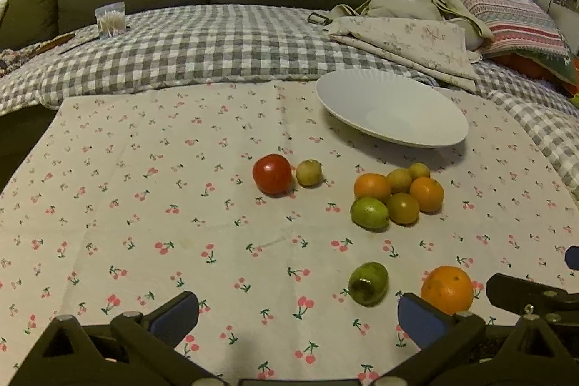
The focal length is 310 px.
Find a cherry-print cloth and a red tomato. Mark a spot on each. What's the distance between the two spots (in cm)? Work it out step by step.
Cherry-print cloth: pixel (135, 204), depth ≈ 28.2 cm
Red tomato: pixel (271, 171), depth ≈ 28.8 cm
Offset in the image plane ≈ 14.2 cm
Depth offset = 28.8 - 28.2 = 0.6 cm
Distance = √(offset in the image plane² + depth offset²) = √(14.2² + 0.6²) = 14.2 cm
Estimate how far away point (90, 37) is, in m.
0.604
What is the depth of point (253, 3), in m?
0.780
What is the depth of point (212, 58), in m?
0.448
